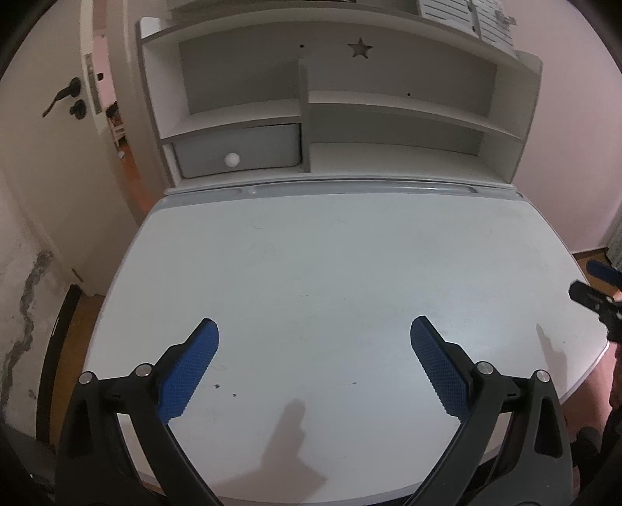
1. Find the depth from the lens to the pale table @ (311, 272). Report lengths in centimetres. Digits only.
25.9
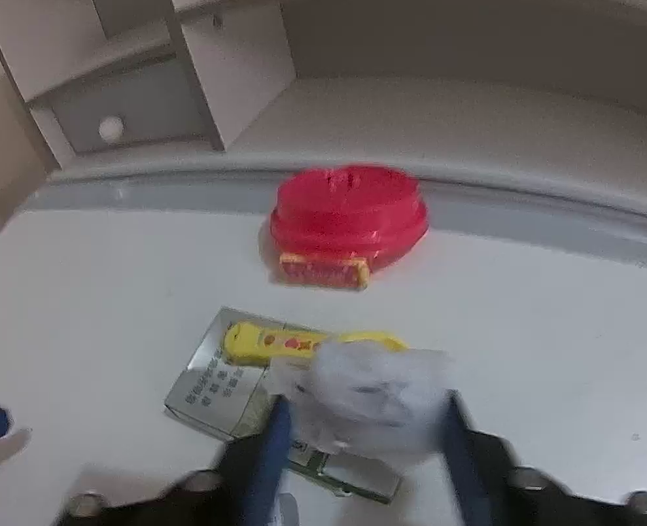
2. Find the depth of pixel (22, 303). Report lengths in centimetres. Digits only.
26.5
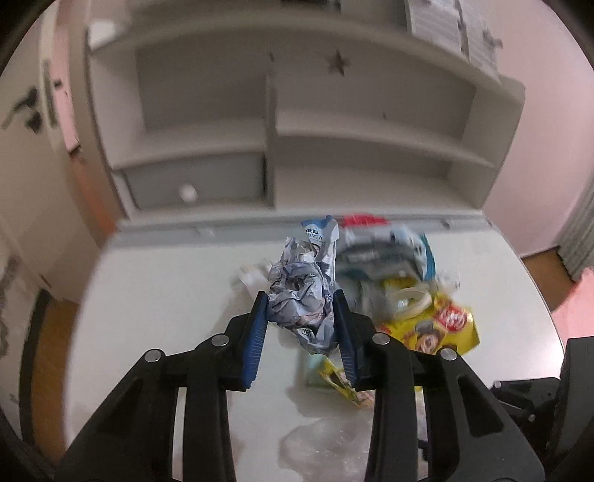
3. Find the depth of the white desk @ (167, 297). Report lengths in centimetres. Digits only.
23.1
